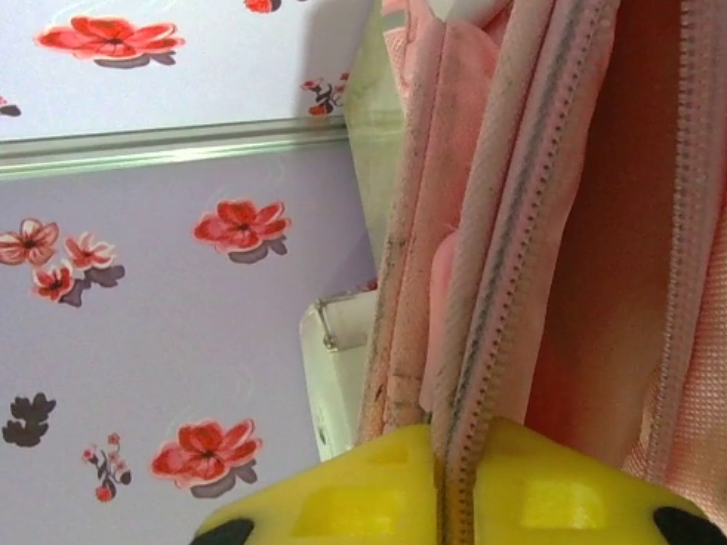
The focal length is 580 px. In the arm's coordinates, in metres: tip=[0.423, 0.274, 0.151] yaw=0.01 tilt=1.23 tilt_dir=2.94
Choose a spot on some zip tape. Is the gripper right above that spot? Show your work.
Zip tape: pixel (467, 450)
Where the gripper would land: (657, 397)
Gap right in the picture ~ 0.014 m (measured in the arm's xy plane; from this camera angle, the point appears left of the landing spot)
Gap up in the picture ~ 0.010 m (measured in the arm's xy plane; from this camera angle, the point appears below the landing spot)
Picture right, in the arm's axes = (cos(yaw), sin(yaw)) = (cos(0.01), sin(0.01)) = (1.000, 0.010)
Picture up, in the arm's axes = (-sin(yaw), cos(yaw)) = (-0.010, 1.000)
Move = gap right * picture right + gap up * picture up = 0.014 * (1.000, 0.010) + 0.010 * (-0.010, 1.000) = (0.014, 0.010) m
Target = tip + move = (0.423, 0.274) + (0.014, 0.010) = (0.437, 0.284) m
Length of the move = sqrt(0.014**2 + 0.010**2) = 0.017 m
Lined up (within 0.02 m)? 0.017 < 0.02, so yes
